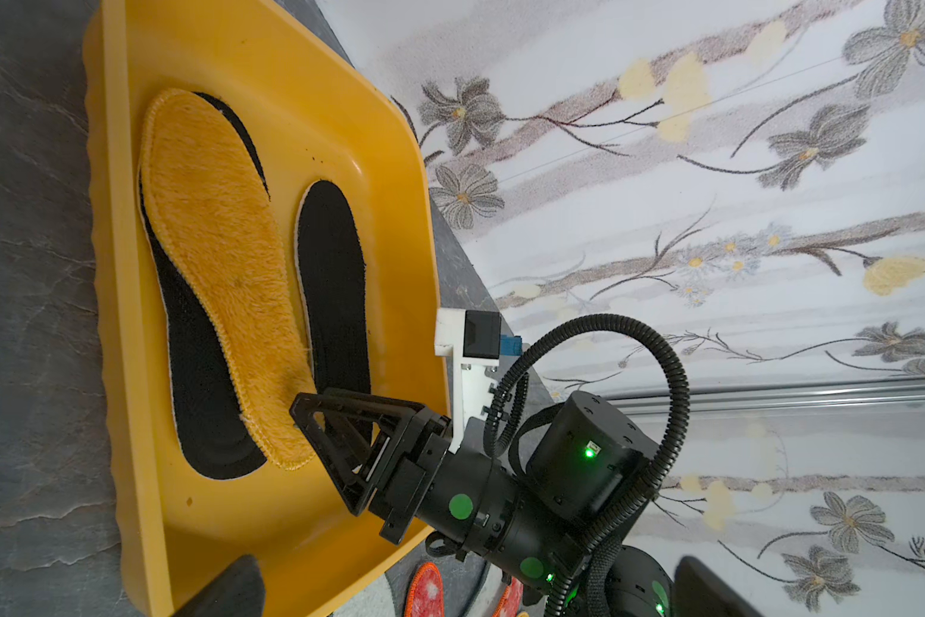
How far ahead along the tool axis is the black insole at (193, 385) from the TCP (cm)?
14.4

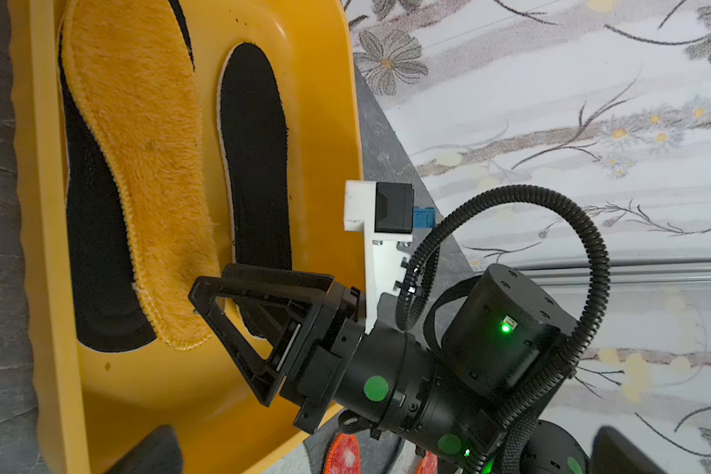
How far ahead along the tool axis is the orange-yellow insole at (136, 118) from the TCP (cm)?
17.6

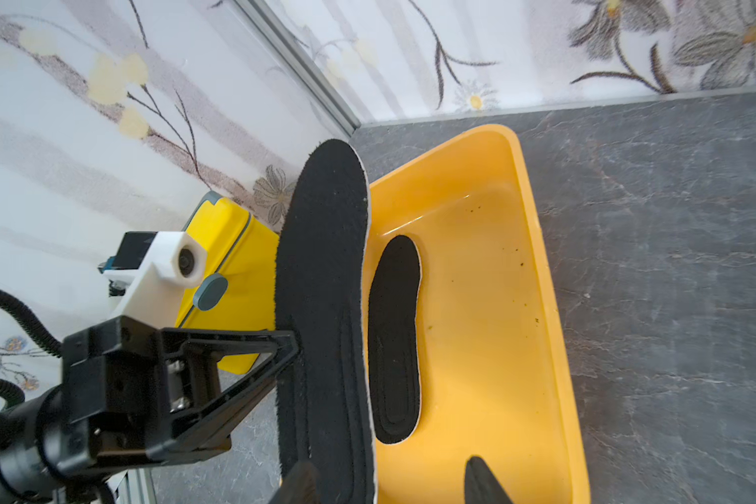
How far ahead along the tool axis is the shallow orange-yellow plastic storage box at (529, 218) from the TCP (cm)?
19.3

